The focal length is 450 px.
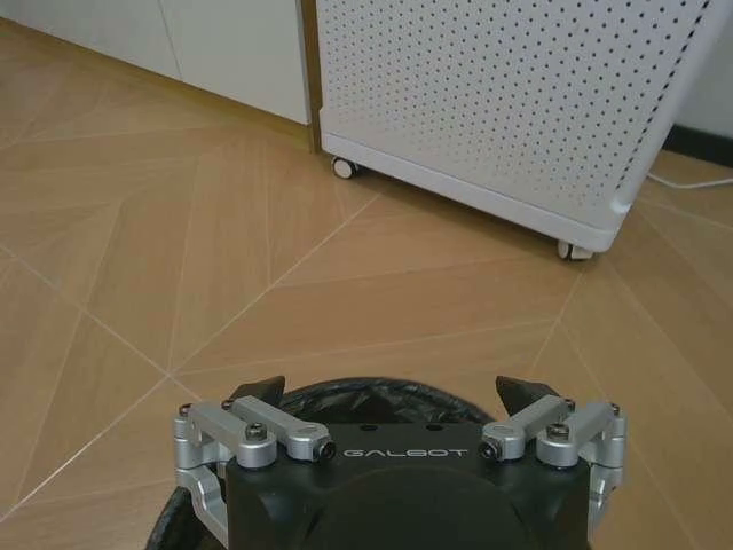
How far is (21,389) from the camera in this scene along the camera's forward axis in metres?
0.596

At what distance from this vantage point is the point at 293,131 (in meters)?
1.026

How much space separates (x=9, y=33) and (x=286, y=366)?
1660 millimetres

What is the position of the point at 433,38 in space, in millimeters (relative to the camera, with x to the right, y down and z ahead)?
(92, -348, 639)

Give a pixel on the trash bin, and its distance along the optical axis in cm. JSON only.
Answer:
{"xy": [344, 401], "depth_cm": 30.5}

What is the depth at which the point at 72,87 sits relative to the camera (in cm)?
122.3

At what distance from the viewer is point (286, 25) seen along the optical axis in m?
0.805

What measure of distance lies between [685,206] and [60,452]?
1.112m

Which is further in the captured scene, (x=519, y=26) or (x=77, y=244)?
(x=77, y=244)

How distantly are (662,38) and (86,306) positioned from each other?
0.847 meters

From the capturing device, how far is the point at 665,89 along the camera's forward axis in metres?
0.521

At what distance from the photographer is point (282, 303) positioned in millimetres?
701

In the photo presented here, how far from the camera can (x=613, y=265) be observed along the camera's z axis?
2.510 feet

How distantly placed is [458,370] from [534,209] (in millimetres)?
290

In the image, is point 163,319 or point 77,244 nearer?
point 163,319

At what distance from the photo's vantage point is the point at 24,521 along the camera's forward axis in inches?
19.18

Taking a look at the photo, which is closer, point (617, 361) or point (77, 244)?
point (617, 361)

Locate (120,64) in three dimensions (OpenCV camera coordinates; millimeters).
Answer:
(-710, -620, 1273)
